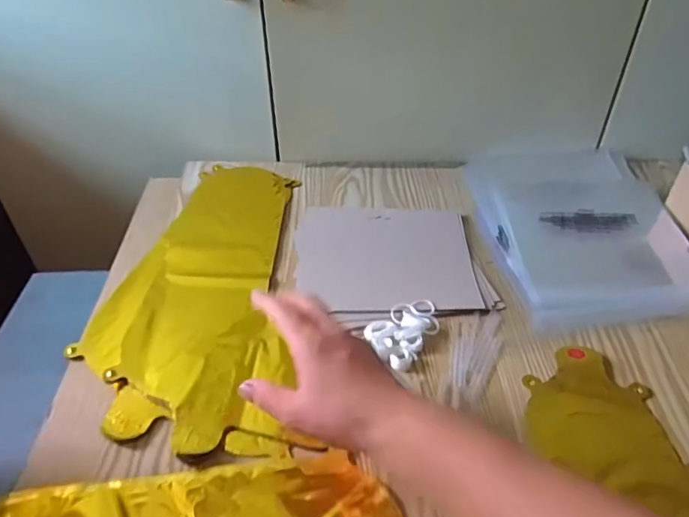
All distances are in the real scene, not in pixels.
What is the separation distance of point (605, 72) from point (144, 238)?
2.089 feet

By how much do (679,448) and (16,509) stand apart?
1.719ft

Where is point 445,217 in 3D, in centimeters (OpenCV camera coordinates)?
(12.5, -5.1, 65.9)

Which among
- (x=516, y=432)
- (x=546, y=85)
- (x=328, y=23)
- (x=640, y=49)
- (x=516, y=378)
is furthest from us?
(x=640, y=49)

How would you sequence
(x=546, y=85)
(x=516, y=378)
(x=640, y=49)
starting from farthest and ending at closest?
1. (x=640, y=49)
2. (x=546, y=85)
3. (x=516, y=378)

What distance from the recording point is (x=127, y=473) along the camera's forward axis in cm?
41.9

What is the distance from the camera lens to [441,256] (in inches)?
24.08

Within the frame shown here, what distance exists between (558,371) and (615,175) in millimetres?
402

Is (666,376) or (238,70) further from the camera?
(238,70)

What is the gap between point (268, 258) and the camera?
608mm

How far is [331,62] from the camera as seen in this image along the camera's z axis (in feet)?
2.281

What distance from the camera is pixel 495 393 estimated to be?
47.6 centimetres

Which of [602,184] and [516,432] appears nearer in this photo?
[516,432]

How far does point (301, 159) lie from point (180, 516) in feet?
1.683

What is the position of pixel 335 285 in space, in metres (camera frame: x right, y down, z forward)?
(-0.010, 0.030, 0.587)

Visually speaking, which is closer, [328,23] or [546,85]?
[328,23]

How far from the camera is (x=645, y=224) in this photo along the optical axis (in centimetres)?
70.7

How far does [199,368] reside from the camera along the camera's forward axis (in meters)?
0.484

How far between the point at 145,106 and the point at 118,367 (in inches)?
17.46

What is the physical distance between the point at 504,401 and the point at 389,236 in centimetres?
24.4

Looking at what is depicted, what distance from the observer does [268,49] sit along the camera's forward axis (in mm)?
675

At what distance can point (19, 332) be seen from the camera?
0.533 meters

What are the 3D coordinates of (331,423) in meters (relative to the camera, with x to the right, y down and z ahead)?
(-0.008, 0.105, 0.337)
